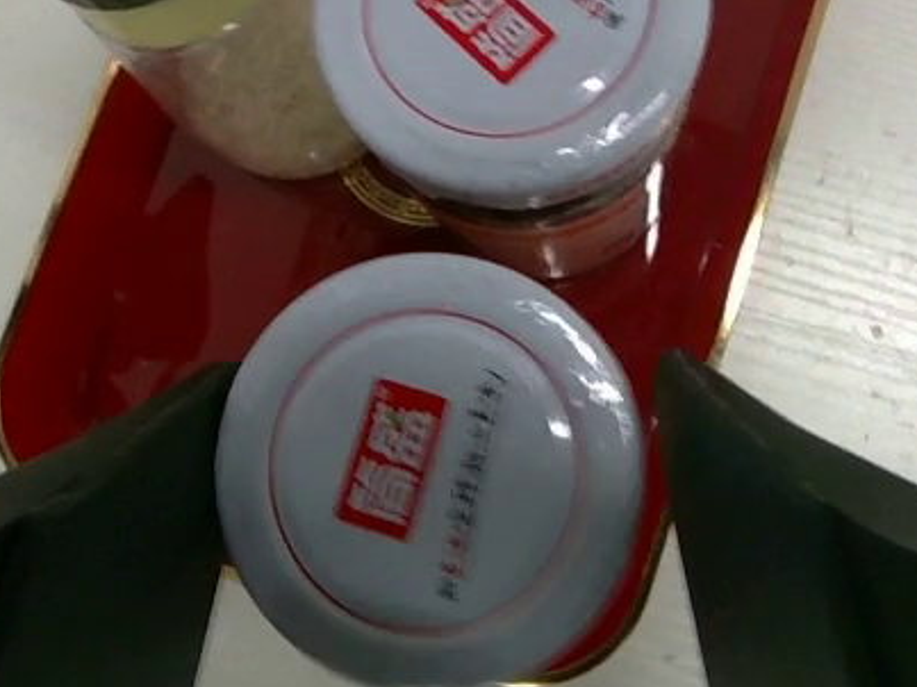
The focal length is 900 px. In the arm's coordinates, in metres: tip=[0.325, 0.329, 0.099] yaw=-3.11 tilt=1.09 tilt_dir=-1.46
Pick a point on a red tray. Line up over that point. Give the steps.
Red tray: pixel (754, 92)
Going straight down, the gripper lands at: (451, 376)
Offset right in the image ≈ 0.064 m
Offset up in the image ≈ 0.075 m
Image right, in the arm's axes = (cos(yaw), sin(yaw)) = (cos(-3.11), sin(-3.11)) = (-1.000, -0.032)
Image up, in the arm's axes = (-sin(yaw), cos(yaw)) = (0.032, -1.000)
Move = offset right × image right + offset up × image up = 0.064 × (-1.000, -0.032) + 0.075 × (0.032, -1.000) = (-0.062, -0.077) m
Target = tip + move = (0.325, 0.329) + (-0.062, -0.077) = (0.263, 0.252) m
Length of the move = √((-0.062)² + (-0.077)²) = 0.099 m
Lined up before the move (within 0.02 m)? 0.099 ≥ 0.02, so no
